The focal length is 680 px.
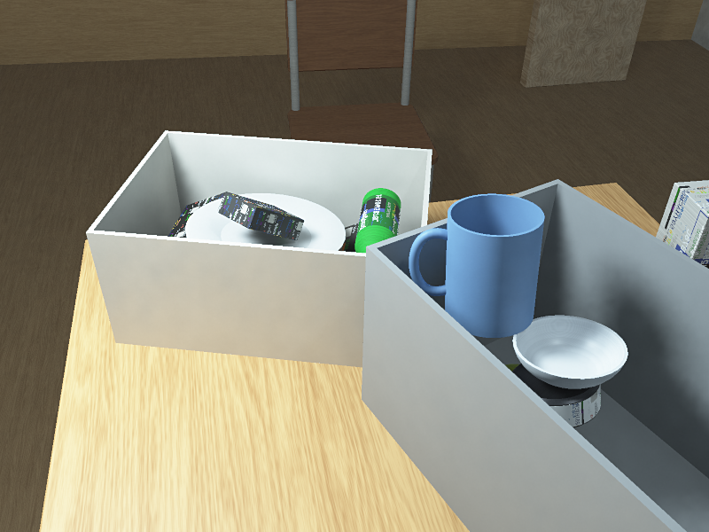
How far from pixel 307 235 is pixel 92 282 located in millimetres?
319

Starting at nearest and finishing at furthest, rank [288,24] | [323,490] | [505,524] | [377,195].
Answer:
[505,524] → [323,490] → [377,195] → [288,24]

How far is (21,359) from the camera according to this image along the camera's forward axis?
1.99 m

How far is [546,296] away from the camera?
0.84m

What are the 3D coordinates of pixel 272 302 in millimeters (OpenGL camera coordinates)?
(-96, -43, -792)

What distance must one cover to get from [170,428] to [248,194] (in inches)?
14.10

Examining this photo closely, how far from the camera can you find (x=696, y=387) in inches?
27.19

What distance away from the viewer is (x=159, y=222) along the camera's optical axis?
0.96 meters

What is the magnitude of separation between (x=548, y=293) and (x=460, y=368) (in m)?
0.30

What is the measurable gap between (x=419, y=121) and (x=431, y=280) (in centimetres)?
160.9

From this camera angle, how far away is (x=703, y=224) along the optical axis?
76.4 cm

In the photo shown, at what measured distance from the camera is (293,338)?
82.2 centimetres

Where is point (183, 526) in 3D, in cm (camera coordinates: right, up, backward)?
(-16.7, -25.4, -66.4)

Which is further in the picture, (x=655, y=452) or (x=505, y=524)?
(x=655, y=452)

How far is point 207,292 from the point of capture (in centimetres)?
79.5

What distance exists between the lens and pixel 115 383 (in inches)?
31.93

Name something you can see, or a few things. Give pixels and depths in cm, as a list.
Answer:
- bottle [377,218]: 86.9 cm
- box [261,216]: 82.3 cm
- bowl [570,351]: 67.7 cm
- mug [487,263]: 61.8 cm

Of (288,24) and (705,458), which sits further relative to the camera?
(288,24)
